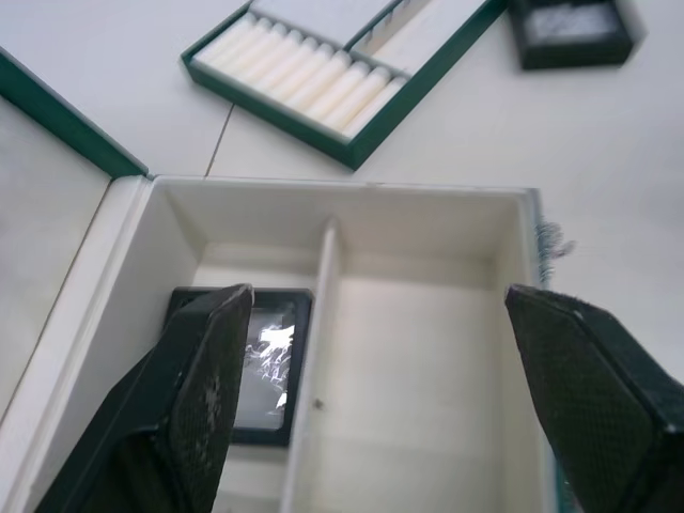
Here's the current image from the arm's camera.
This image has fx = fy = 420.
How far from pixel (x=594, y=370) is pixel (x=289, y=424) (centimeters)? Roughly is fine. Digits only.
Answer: 14
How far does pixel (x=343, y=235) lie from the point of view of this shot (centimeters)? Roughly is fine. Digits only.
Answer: 20
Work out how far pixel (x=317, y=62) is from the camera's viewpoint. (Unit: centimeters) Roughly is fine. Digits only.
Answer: 28
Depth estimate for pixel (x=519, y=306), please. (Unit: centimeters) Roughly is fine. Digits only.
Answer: 10
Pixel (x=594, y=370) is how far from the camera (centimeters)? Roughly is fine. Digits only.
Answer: 7
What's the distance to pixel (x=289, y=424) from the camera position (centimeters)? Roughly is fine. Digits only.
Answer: 18
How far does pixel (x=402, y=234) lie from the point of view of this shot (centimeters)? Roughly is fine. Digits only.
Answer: 20
